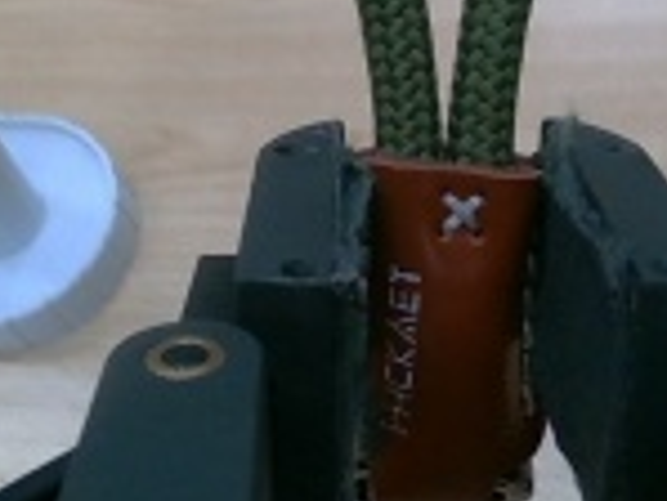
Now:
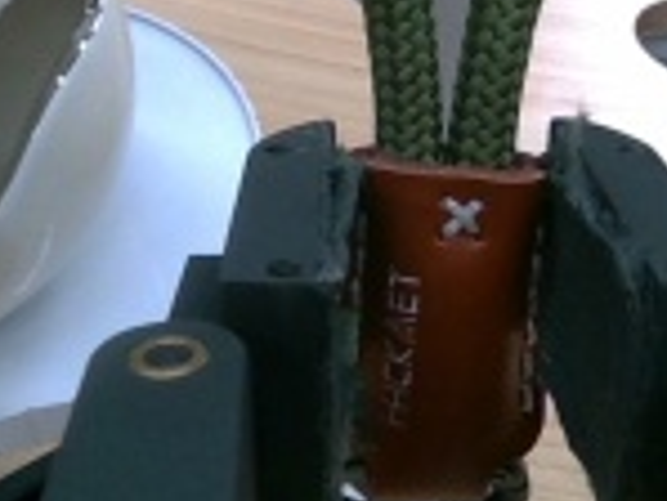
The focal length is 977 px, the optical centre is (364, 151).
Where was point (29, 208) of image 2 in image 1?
out of view
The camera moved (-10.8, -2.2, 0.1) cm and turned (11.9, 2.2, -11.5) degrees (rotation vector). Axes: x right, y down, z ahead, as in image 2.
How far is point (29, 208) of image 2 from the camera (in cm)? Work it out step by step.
Match in image 1: out of view, so can't triangulate
Estimated depth ~ 19.6 cm
